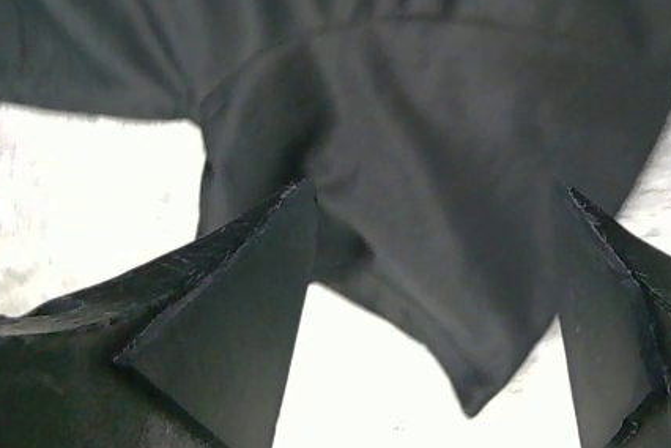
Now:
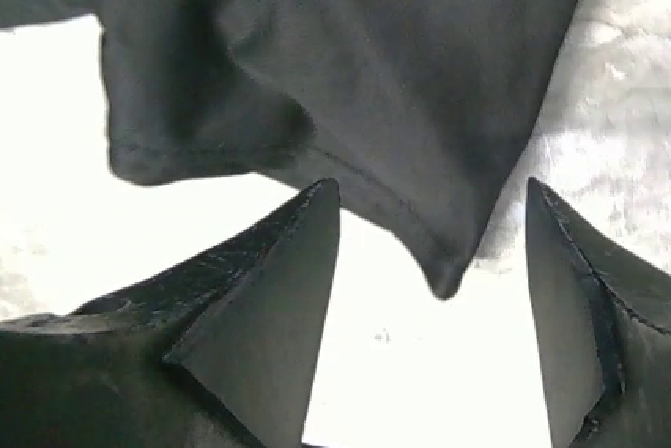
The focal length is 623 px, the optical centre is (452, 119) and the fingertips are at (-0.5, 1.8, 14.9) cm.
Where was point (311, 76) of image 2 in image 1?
[382, 221]
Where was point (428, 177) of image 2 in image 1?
[472, 318]
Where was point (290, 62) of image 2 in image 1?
[366, 207]
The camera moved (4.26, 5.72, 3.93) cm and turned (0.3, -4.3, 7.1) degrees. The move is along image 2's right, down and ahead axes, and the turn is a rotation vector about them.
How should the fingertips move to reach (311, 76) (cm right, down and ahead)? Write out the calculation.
Match in image 1: (382, 221)
Lens distortion: small
Without the rotation = (382, 221) rotated by (-0.3, 4.3, -7.1) degrees = (442, 229)
Disparity in y = 229 − 76 = 153 px
Pixels from centre = 229 − 119 = 110 px
Depth = (focal length × move down − pixels from centre × move ahead) ÷ disparity = (623 × 5.72 − 110 × 3.93) ÷ 153 = (3563.56 − 432.3) ÷ 153 = 3131.26 ÷ 153 = 20.5 cm
Right of the camera = (x − centre x) × depth ÷ focal length = (311 − 452) × 20.5 ÷ 623 = -4.6 cm
Down from the camera = (y − centre y) × depth ÷ focal length = (76 − 119) × 20.5 ÷ 623 = -1.4 cm
From the fingertips = (right, down, depth) − fingertips = (-4.6, -1.4, 20.5) − (-0.5, 1.8, 14.9) = (-4.1, -3.2, 5.6) cm
Would closing now pinch that exact spot? no
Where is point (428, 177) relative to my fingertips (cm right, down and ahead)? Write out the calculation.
Match in image 1: (472, 318)
Lens distortion: small
Without the rotation = (472, 318) rotated by (-0.3, 4.3, -7.1) degrees = (544, 316)
Disparity in y = 316 − 177 = 139 px
Pixels from centre = 316 − 119 = 197 px
Depth = (focal length × move down − pixels from centre × move ahead) ÷ disparity = (623 × 5.72 − 197 × 3.93) ÷ 139 = (3563.56 − 774.21) ÷ 139 = 2789.35 ÷ 139 = 20.1 cm
Right of the camera = (x − centre x) × depth ÷ focal length = (428 − 452) × 20.1 ÷ 623 = -0.8 cm
Down from the camera = (y − centre y) × depth ÷ focal length = (177 − 119) × 20.1 ÷ 623 = 1.9 cm
From the fingertips = (right, down, depth) − fingertips = (-0.8, 1.9, 20.1) − (-0.5, 1.8, 14.9) = (-0.3, 0.1, 5.2) cm
Would closing now pinch that exact spot? no
